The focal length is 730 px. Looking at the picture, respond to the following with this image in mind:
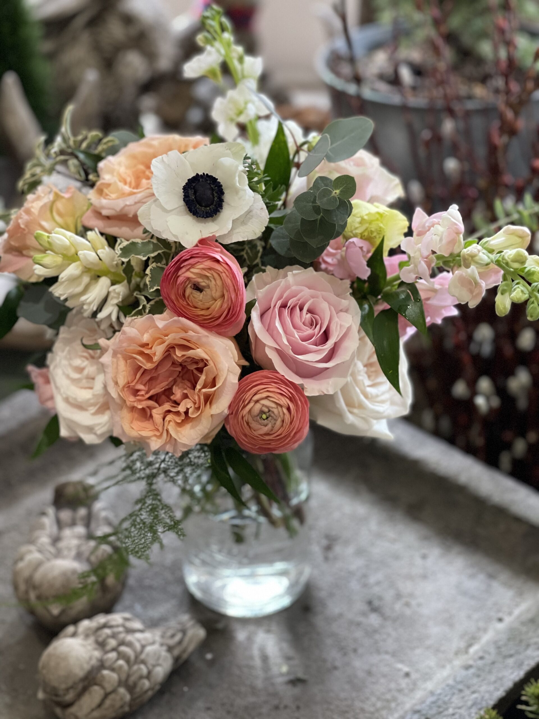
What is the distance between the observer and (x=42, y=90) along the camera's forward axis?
206 cm

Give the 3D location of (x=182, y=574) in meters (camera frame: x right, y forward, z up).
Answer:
(-0.12, 0.97, -0.29)

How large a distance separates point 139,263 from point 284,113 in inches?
72.6

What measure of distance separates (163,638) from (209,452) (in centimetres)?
27

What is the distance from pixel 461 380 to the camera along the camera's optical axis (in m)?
1.29

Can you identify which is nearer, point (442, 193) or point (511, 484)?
point (511, 484)

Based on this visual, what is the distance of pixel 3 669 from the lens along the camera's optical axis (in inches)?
33.5

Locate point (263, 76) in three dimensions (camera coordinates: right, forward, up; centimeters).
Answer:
(-2, 259, 100)

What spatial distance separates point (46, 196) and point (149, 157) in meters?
0.10

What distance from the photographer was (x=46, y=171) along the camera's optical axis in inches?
28.2

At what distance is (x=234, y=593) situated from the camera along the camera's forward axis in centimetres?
90

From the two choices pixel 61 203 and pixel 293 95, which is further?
pixel 293 95

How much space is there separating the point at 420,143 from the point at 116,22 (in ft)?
3.80

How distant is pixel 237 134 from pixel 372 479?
575mm

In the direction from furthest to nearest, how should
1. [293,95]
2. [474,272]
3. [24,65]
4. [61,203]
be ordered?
[293,95], [24,65], [61,203], [474,272]

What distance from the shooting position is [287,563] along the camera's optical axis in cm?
89

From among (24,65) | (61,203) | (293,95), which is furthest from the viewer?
(293,95)

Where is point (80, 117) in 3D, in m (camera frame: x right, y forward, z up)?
(-0.45, 1.73, 0.57)

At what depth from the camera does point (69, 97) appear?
2277 millimetres

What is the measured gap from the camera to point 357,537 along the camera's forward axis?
102 cm

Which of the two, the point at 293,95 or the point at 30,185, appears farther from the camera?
the point at 293,95

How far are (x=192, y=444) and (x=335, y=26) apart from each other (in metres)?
1.47

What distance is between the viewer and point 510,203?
101cm
